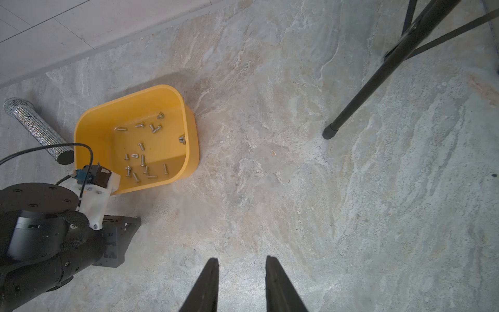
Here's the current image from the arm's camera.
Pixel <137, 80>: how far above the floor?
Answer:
0.0 centimetres.
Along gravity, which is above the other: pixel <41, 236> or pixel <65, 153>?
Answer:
Pixel <41, 236>.
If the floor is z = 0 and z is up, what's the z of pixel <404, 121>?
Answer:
0.0 centimetres.
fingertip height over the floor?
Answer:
22.9 centimetres.
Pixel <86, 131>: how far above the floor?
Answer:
5.2 centimetres.
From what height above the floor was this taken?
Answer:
32.5 centimetres.
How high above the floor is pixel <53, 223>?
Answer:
17.2 centimetres.
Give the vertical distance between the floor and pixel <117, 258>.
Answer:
8.3 centimetres.
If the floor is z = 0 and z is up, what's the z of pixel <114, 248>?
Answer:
8.7 centimetres.
